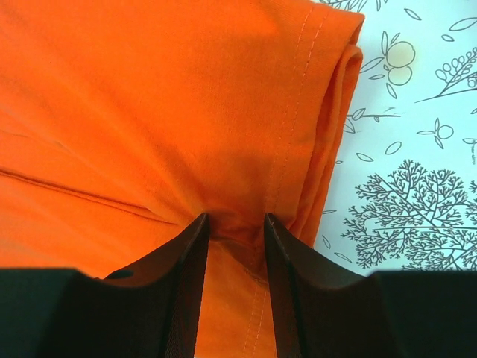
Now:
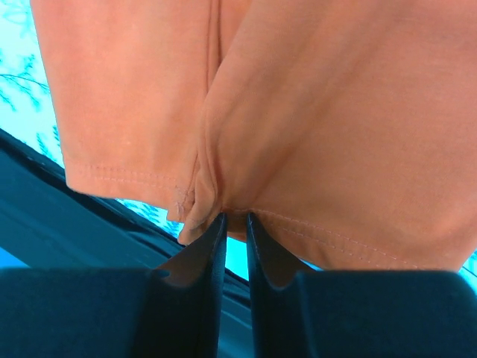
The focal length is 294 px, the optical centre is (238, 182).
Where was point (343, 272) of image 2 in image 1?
on the gripper
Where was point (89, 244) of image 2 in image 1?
out of view
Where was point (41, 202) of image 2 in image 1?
out of view
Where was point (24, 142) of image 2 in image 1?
out of view
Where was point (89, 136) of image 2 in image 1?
out of view
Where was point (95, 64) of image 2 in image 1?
out of view
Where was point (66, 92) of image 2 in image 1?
out of view
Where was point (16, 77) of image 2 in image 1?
out of view
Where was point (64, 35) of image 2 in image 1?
out of view
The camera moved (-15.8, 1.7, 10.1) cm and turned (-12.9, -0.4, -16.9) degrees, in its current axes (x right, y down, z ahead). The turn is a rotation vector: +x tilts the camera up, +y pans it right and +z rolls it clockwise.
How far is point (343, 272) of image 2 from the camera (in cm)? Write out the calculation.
In image 1: it moves with the camera, so can't triangulate
Depth ≈ 3.4 cm
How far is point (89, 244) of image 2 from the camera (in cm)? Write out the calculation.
In image 1: out of view, so can't triangulate
Depth ≈ 22.6 cm
